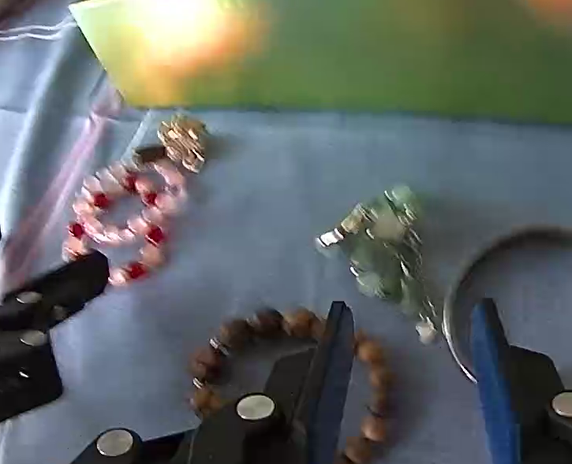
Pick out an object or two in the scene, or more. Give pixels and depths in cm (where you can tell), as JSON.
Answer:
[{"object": "green box", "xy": [400, 50], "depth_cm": 16.9}, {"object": "brown wooden bead bracelet", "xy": [300, 322]}, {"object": "silver bangle", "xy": [542, 304]}]

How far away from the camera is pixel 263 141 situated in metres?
0.22

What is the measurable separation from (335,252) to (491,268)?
0.06 meters

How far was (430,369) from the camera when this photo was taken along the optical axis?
5.60 inches

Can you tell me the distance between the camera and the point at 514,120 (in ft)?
0.58

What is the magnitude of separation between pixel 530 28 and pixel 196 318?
0.16 m

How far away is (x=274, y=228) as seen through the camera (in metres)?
0.19

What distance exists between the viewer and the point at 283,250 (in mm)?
184

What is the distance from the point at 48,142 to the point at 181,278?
0.521 feet

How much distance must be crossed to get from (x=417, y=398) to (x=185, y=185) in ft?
0.45

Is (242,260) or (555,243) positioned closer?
(555,243)

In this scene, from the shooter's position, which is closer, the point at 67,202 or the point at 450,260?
the point at 450,260

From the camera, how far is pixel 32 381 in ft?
0.40

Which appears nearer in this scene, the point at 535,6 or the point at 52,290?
the point at 535,6

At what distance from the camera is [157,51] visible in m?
0.22

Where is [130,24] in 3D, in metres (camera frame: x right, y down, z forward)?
(-0.078, -0.093, 0.205)

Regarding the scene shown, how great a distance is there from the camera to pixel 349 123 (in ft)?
0.68

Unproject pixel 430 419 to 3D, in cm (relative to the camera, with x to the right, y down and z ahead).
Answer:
(4.0, 5.7, 13.4)
